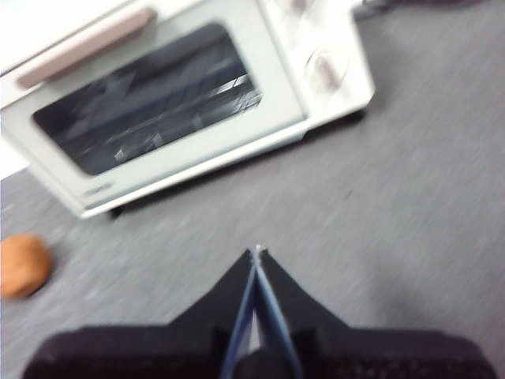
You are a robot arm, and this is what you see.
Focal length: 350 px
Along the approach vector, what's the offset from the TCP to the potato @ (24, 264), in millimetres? 214 mm.
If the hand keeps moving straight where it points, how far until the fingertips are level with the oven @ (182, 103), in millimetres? The oven @ (182, 103): 242 mm.
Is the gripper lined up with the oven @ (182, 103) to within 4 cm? Nope
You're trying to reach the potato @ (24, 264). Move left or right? Left, that's it.
